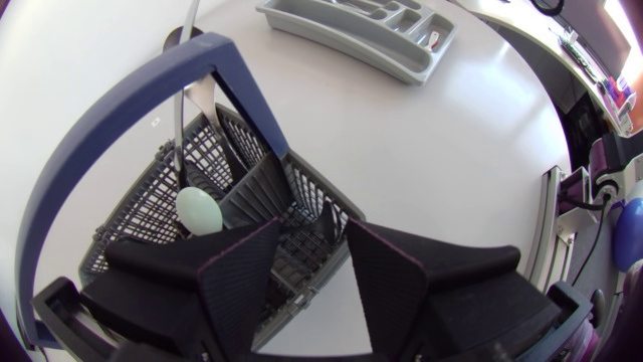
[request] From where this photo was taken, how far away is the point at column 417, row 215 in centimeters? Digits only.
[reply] 23
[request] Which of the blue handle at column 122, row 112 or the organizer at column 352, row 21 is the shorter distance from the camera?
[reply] blue handle
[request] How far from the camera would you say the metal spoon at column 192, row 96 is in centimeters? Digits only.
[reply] 16
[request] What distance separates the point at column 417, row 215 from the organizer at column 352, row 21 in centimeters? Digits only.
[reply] 35
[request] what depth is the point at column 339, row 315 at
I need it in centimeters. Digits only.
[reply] 19
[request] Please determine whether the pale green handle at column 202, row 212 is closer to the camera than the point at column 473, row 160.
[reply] yes
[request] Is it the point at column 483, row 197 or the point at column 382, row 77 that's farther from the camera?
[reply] point at column 382, row 77
